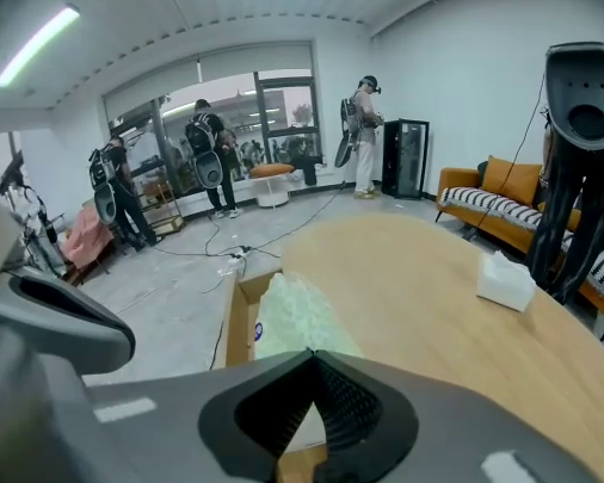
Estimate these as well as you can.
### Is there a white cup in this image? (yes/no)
no

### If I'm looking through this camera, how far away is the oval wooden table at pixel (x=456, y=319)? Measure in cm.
20 centimeters

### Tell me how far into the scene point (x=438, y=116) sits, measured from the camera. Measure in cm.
154 centimeters

